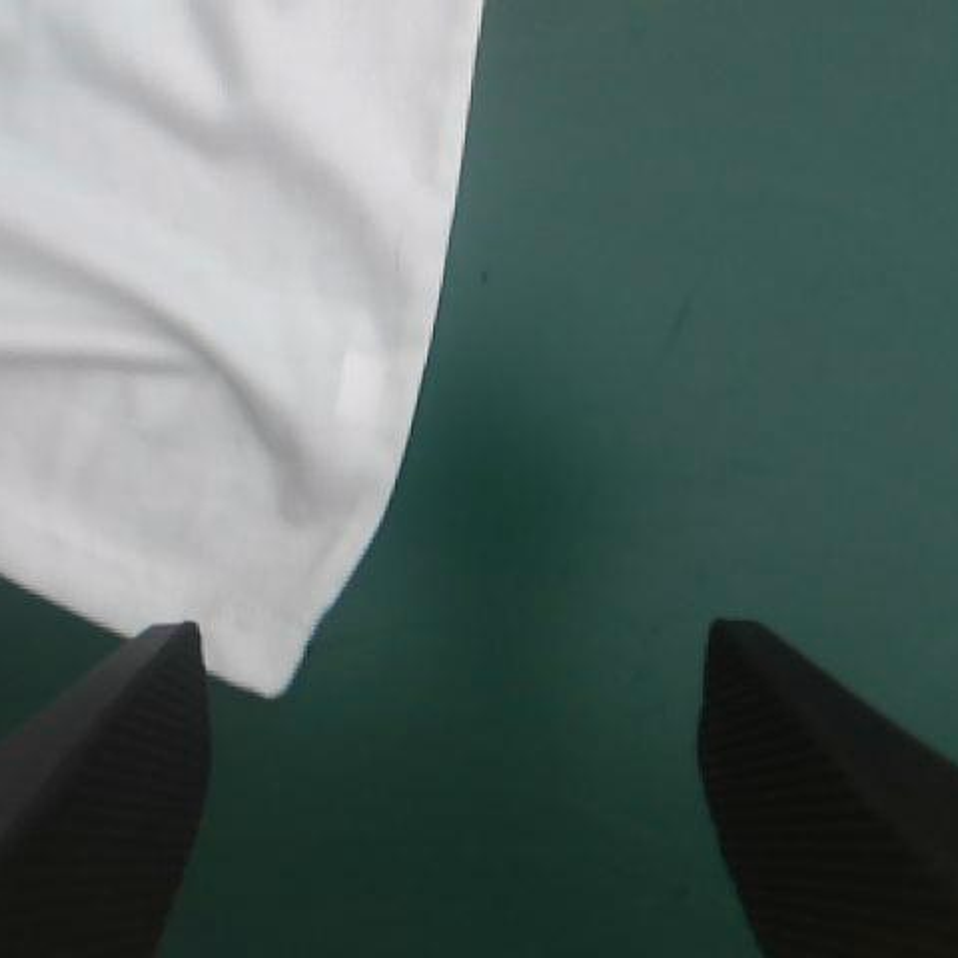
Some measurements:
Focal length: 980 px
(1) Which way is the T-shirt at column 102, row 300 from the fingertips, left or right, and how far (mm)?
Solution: I'd say 96 mm left.
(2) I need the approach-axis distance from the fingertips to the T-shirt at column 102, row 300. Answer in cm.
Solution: I'd say 17.1 cm.
